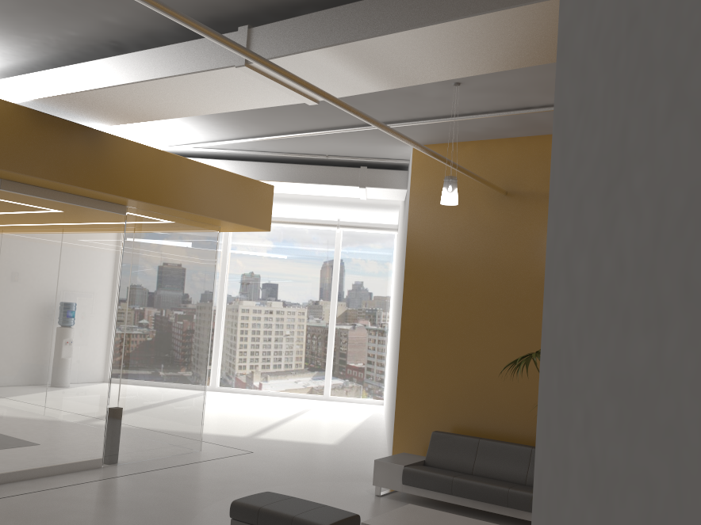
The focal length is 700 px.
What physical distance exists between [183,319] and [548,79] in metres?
5.72

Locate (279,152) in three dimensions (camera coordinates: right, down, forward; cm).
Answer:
(-108, -167, 1064)

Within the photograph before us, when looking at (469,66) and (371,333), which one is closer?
(469,66)

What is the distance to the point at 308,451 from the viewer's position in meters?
10.7

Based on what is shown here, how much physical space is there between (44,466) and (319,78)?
5469 millimetres

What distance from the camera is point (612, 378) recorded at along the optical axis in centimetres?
102

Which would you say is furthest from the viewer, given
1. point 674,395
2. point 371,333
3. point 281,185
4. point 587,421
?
point 371,333

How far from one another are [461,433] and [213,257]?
4.28 meters

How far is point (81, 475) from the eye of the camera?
8.13 m

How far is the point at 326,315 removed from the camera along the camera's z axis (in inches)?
694

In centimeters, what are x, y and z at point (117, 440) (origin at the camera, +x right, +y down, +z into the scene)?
(-295, 226, 880)

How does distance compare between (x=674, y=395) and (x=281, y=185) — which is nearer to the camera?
(x=674, y=395)

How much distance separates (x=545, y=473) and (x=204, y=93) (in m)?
5.69

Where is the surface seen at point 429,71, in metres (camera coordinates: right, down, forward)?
(0.62, -1.50, 5.55)

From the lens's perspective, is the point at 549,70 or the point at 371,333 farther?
the point at 371,333

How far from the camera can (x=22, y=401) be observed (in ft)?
25.3

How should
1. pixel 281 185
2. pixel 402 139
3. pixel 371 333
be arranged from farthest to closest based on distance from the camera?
1. pixel 371 333
2. pixel 281 185
3. pixel 402 139

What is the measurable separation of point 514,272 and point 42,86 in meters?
5.74

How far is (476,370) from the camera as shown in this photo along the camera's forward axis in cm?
887

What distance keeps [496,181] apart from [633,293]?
27.1ft

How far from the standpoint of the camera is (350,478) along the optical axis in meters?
9.10

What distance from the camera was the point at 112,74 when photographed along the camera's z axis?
21.2 ft

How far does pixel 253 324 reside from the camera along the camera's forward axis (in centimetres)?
1767
